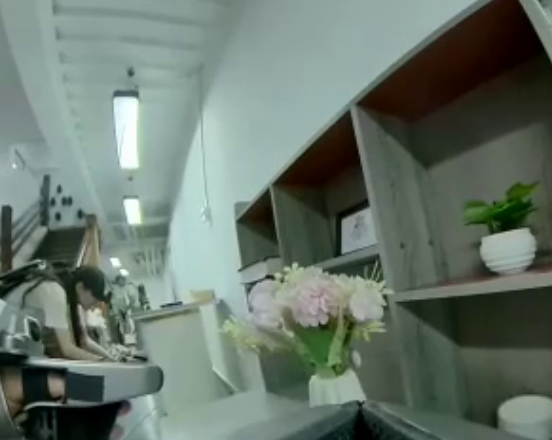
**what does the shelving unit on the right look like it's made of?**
it looks like it's made of wood or wood-effect board.

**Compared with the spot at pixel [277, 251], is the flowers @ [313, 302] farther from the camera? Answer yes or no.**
no

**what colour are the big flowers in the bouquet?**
pale pink

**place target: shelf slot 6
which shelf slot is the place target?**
slot 6

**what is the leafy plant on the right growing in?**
the leafy plant is in a white ribbed pot.

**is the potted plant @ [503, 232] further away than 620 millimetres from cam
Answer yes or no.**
no

